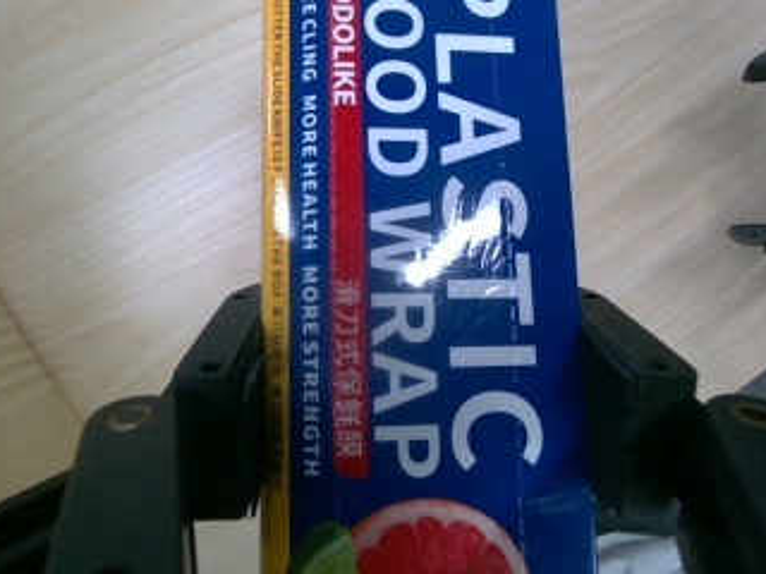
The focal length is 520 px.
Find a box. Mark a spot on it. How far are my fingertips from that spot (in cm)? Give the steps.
Where the fingertips would meet: pixel (406, 321), depth ≈ 11.4 cm
Box: pixel (427, 467), depth ≈ 8.1 cm
Ahead = object depth - fingertip depth = 8.1 - 11.4 = -3.3 cm
Right of the fingertips ≈ 0.1 cm
Down from the fingertips ≈ 2.1 cm
Distance = √(ahead² + right² + down²) = √((-3.3)² + 0.1² + 2.1²) = 3.9 cm
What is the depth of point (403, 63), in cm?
9.3
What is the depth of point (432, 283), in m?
0.087
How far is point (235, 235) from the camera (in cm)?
29.4
